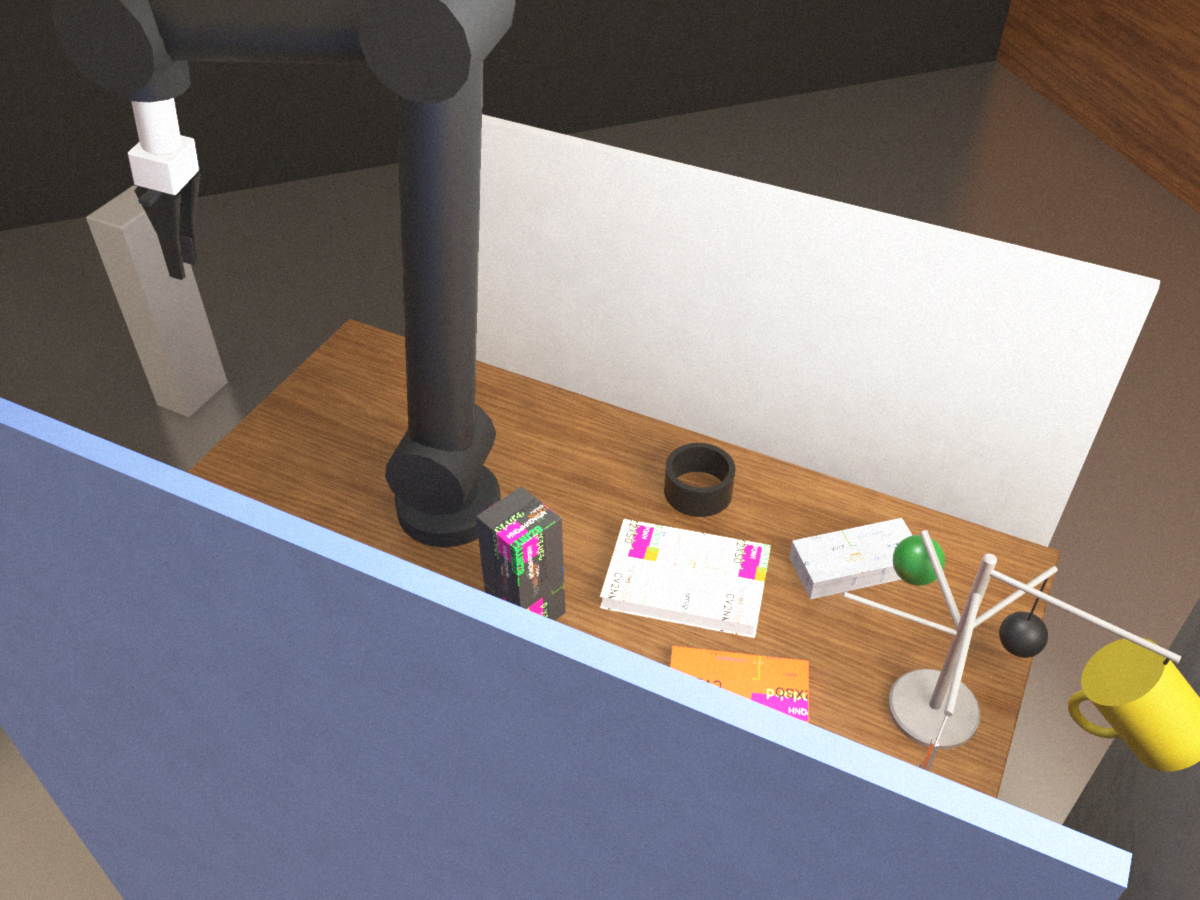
Question: Is the spot at x=380, y=513 more than 9.1ft from where the picture was taken? True or false?
Answer: false

Question: Let me know the depth of the mug at x=1141, y=705. Give it in feet.
Answer: 3.3

Question: Estimate the camera's range to the box at x=523, y=554. Give it in feet.
Answer: 4.0

Question: Is the spot at x=758, y=287 more in the foreground than the ball at x=915, y=561? True or false?
Answer: false

Question: How much distance separates the camera from the spot at x=1151, y=215 (feet)?
Answer: 11.6

Question: Based on this photo, what's the distance between the box at x=523, y=554 and the ball at x=915, y=561 (feet)?
Answer: 1.4

Question: Not the pixel distance, the real one: how far is the spot at x=380, y=513 from the mug at x=1141, y=705 (feet)?
Answer: 3.1

